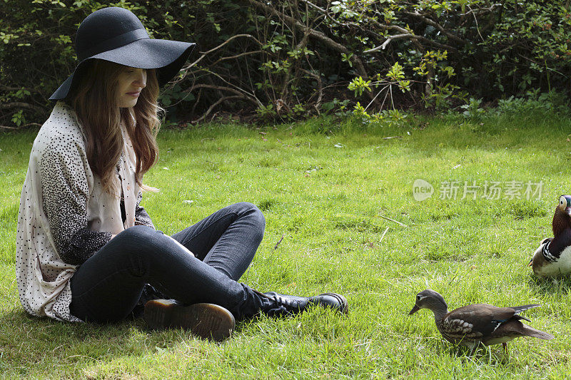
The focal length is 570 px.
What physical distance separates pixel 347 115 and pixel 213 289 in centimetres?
562

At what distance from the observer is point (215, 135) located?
25.6 feet

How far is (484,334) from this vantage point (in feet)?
7.68

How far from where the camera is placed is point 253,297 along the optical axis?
2.80 m

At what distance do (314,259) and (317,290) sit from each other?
44 centimetres

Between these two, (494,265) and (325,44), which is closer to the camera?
(494,265)

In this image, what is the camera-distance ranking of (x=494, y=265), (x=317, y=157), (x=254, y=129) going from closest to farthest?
1. (x=494, y=265)
2. (x=317, y=157)
3. (x=254, y=129)

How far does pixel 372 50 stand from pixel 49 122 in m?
5.49

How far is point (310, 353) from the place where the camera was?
247 cm

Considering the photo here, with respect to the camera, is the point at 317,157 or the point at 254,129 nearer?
the point at 317,157

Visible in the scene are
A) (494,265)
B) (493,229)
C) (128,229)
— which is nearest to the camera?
(128,229)

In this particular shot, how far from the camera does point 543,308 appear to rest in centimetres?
290

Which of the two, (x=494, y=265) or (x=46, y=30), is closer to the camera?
(x=494, y=265)

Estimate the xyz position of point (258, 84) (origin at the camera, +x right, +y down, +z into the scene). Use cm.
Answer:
(-40, -156, 837)

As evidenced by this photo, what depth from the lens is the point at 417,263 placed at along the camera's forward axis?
11.9ft

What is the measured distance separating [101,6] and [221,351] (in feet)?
19.3

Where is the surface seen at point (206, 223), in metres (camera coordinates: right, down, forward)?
(-0.45, 0.19, 3.21)

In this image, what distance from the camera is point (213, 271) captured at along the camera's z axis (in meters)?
2.66

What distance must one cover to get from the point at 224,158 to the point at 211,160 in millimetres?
157

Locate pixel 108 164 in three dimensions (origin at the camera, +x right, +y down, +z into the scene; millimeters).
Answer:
(-851, -124, 2734)

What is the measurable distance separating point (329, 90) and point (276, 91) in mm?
895

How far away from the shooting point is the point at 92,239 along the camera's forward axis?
2.66m

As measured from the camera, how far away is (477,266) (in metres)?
3.49
